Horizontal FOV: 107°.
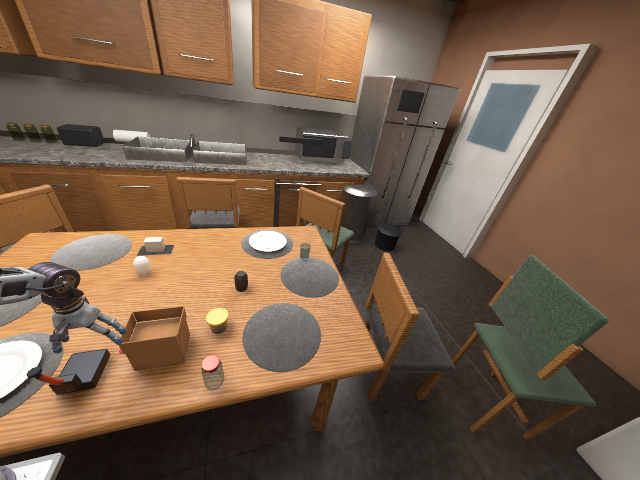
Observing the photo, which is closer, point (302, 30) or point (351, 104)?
point (302, 30)

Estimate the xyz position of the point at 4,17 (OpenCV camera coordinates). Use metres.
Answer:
(-2.652, -1.870, 1.999)

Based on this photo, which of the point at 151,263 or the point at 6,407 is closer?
the point at 6,407

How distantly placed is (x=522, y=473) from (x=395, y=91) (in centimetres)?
334.9

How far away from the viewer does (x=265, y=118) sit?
3238mm

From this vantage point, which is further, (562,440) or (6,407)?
(562,440)

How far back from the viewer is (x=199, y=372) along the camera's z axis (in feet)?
3.01

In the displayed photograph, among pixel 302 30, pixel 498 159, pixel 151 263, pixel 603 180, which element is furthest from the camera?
pixel 498 159

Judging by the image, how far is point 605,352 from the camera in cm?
214.2

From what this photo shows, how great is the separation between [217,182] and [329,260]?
4.225ft

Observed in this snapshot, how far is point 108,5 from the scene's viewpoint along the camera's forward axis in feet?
6.86

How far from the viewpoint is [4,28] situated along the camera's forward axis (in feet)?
6.62

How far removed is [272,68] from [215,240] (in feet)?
7.13

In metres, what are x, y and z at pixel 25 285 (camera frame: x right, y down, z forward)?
(-0.662, 0.102, 0.534)

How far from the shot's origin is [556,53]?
2358 millimetres

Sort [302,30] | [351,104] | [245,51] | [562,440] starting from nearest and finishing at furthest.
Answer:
1. [562,440]
2. [302,30]
3. [245,51]
4. [351,104]

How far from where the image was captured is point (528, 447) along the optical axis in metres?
1.52

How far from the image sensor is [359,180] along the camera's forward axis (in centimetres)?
313.6

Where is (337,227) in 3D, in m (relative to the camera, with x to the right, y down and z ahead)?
(0.159, -0.114, 2.163)

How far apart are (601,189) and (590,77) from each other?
1.03 meters

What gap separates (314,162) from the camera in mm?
3229

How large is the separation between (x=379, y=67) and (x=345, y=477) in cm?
465.0

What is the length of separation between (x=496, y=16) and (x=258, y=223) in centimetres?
389.8
